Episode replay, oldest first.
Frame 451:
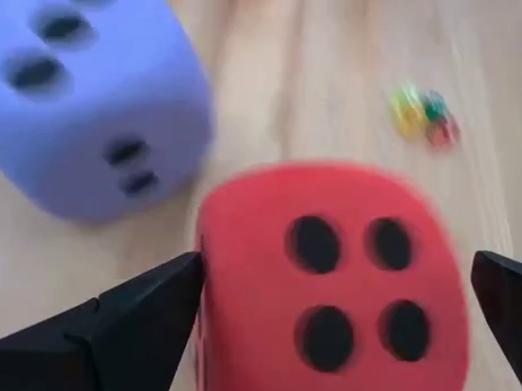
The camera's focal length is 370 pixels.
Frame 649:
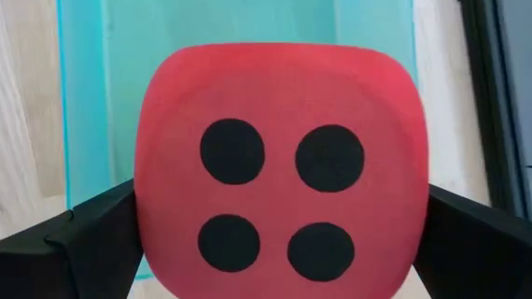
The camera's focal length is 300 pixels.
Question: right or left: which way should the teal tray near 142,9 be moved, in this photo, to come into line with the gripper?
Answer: right

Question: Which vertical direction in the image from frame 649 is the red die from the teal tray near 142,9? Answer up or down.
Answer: down

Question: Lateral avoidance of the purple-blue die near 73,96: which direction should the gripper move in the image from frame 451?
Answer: right

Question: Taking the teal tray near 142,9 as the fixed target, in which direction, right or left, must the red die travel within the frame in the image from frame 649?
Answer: left

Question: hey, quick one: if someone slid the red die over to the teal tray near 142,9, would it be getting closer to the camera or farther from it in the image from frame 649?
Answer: farther

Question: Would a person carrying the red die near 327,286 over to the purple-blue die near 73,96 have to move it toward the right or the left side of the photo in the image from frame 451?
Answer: left

